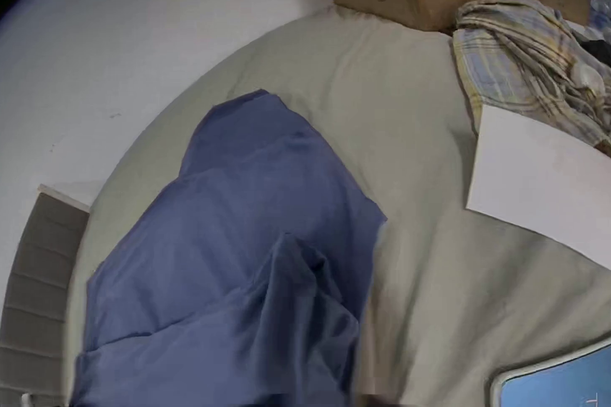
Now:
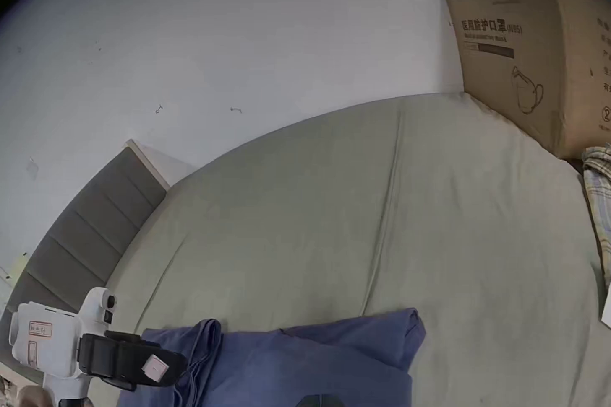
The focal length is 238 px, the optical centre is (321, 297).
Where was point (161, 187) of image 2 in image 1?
[82, 212]
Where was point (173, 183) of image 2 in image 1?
[91, 202]
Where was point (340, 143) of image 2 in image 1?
[191, 111]
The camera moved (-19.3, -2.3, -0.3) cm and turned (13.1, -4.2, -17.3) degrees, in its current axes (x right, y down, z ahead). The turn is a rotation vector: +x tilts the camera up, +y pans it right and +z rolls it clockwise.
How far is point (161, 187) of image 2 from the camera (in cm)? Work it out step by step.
In image 1: (82, 212)
Lens distortion: too large to triangulate
Depth ~ 100.1 cm
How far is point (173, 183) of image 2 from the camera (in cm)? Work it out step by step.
In image 1: (91, 202)
Lens distortion: too large to triangulate
Depth ~ 105.5 cm
